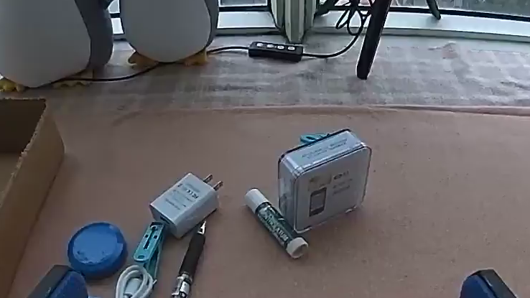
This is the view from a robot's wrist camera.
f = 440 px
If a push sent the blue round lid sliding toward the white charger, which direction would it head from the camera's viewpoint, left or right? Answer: right
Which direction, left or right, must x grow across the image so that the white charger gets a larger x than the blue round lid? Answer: right
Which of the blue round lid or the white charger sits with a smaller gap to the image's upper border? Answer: the white charger
